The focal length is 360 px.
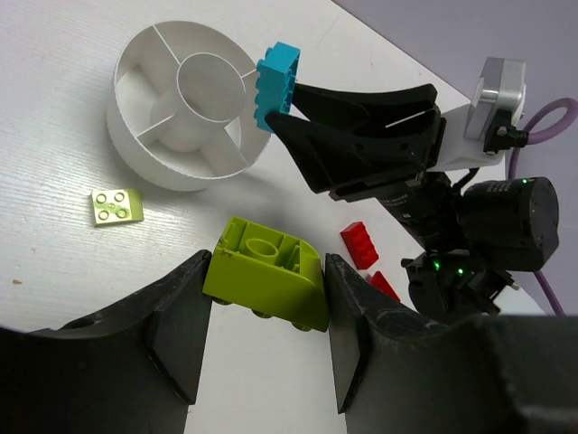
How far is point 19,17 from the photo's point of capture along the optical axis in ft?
1.088

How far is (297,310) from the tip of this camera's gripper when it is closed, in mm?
32

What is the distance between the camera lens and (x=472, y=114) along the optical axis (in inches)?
8.93

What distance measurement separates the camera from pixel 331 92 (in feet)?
0.960

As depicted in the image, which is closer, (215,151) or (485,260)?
(485,260)

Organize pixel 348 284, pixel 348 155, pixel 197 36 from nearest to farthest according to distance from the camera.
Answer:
1. pixel 348 284
2. pixel 348 155
3. pixel 197 36

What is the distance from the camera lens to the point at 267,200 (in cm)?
45.7

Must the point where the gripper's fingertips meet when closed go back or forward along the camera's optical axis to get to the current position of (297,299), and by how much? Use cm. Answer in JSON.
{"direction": "back", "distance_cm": 2.8}

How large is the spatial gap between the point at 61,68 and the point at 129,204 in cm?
15.0

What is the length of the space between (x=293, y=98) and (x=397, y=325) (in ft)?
0.863

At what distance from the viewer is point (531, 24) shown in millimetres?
562

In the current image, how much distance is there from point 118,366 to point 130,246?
12.58 inches

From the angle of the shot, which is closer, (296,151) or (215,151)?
(296,151)

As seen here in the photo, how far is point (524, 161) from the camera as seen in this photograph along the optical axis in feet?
2.774

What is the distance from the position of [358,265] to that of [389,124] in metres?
0.273

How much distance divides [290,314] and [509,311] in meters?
0.278

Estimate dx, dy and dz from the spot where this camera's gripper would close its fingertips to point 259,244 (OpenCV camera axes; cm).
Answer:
(-0.3, -0.7, -1.3)

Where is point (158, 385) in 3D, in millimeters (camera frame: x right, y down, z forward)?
(-31, 41, 88)

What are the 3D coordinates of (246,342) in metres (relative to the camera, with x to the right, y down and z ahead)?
(-0.043, 0.144, 0.417)

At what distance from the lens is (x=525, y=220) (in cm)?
25.3

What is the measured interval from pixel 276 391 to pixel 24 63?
0.438m

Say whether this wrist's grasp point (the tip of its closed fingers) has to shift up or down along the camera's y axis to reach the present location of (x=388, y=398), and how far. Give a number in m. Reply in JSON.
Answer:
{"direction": "down", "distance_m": 0.017}

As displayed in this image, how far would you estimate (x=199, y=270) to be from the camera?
0.127 meters

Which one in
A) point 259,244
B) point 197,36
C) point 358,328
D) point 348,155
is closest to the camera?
point 358,328

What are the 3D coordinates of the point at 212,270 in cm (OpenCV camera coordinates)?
(-2.3, 1.7, 11.9)

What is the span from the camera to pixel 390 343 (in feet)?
0.208

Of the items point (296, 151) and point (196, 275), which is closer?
point (196, 275)
